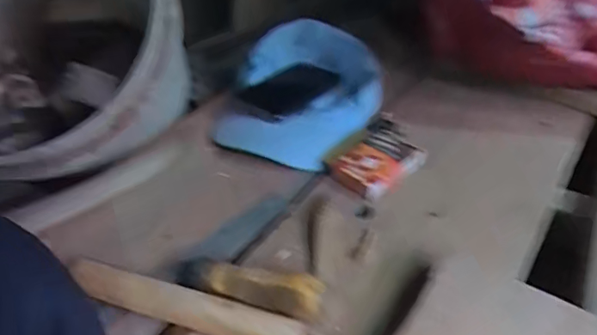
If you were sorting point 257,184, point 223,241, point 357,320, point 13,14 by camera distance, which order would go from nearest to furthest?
1. point 357,320
2. point 223,241
3. point 257,184
4. point 13,14

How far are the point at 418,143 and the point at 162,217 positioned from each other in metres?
0.280

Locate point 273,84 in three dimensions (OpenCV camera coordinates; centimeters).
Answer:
(-3.2, -10.5, 62.3)

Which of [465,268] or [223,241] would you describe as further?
[223,241]

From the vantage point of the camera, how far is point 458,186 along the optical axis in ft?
1.632

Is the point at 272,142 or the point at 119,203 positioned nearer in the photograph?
the point at 119,203

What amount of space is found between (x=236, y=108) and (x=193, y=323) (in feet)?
0.952

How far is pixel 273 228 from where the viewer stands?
0.470 m

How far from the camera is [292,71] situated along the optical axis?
63.5 centimetres

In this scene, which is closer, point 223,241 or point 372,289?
point 372,289

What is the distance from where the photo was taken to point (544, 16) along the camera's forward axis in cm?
52.1

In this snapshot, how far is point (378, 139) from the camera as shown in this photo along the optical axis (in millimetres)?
535

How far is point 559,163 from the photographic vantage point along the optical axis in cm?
54.2

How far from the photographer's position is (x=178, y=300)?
0.401 metres

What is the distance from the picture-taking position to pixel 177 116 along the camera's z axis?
2.025 ft

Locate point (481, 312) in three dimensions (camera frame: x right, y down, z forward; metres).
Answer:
(0.135, 0.107, 0.365)

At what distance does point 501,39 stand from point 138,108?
41.5 centimetres

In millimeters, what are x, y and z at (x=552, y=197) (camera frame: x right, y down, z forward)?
(264, 32, 511)

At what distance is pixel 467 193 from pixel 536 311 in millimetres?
150

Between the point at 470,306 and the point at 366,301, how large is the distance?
8.1 centimetres

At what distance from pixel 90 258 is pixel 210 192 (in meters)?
0.129

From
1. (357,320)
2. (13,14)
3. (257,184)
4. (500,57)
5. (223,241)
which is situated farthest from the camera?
(13,14)

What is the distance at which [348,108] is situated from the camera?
578mm
